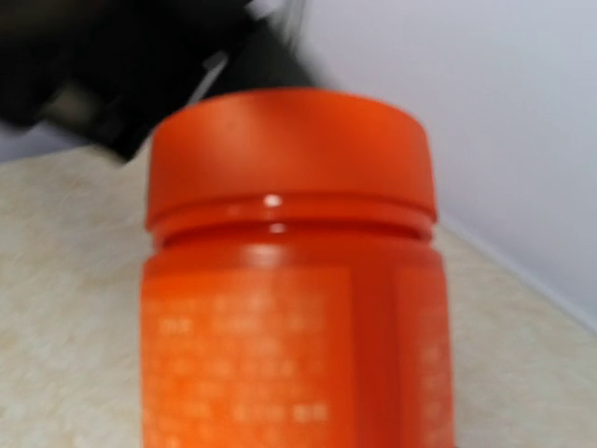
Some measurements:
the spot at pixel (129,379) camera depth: 0.361 metres
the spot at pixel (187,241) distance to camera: 0.068 metres
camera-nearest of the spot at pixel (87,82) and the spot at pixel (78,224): The spot at pixel (87,82)
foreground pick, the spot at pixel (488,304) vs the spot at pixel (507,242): The spot at pixel (488,304)
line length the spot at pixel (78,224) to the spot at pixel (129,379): 0.225 metres
